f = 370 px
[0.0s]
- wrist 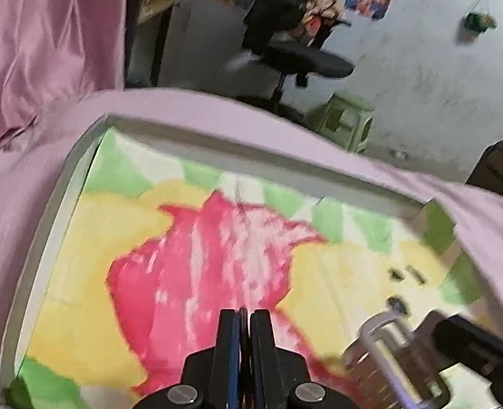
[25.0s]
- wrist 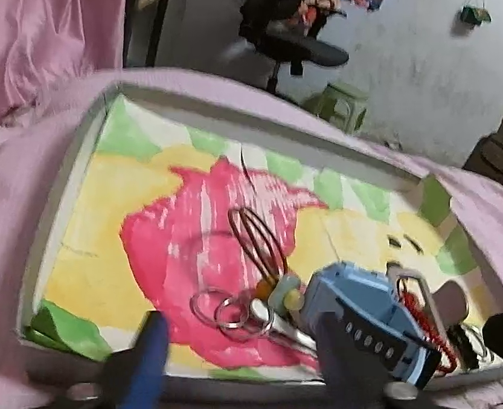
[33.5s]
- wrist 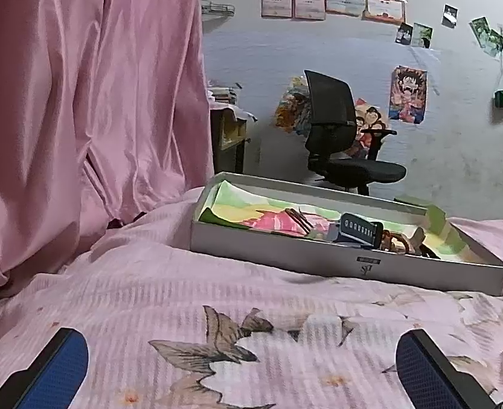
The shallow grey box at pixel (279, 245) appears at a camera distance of 32 cm.
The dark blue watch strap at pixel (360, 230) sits 30 cm from the camera.
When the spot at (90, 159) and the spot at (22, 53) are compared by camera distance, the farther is the spot at (90, 159).
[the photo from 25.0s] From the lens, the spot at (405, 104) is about 225 cm away.
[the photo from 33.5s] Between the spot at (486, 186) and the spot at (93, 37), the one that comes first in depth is the spot at (93, 37).
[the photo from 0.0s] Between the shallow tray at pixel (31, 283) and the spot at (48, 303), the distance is 2 cm.
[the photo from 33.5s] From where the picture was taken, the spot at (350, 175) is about 186 cm away.
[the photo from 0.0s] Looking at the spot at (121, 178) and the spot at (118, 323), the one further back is the spot at (121, 178).
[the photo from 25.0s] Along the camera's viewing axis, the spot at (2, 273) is 15 cm out.
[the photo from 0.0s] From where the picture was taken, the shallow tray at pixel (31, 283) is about 15 cm away.
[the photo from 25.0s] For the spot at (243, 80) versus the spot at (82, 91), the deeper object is the spot at (243, 80).
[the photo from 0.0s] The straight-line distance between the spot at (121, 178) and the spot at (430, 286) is 28 cm.
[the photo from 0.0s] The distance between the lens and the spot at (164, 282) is 21 cm.
